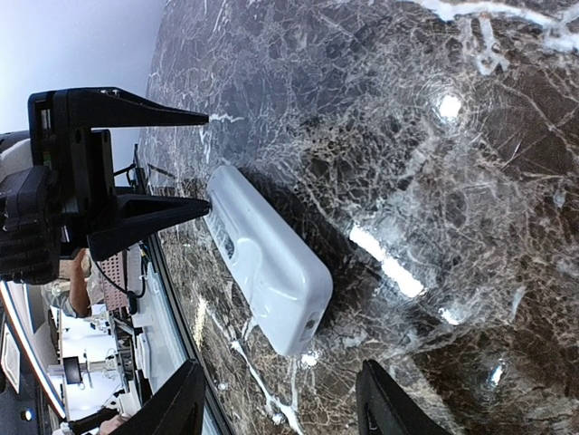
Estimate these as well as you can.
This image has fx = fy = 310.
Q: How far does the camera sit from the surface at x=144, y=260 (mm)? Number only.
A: 564
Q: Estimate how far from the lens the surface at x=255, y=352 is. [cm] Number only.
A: 19.8
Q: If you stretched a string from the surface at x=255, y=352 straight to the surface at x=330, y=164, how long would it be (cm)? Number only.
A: 13.7
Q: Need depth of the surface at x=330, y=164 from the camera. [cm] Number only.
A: 13.5
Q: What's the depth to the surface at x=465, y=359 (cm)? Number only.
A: 8.1
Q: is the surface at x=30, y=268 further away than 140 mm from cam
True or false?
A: False.
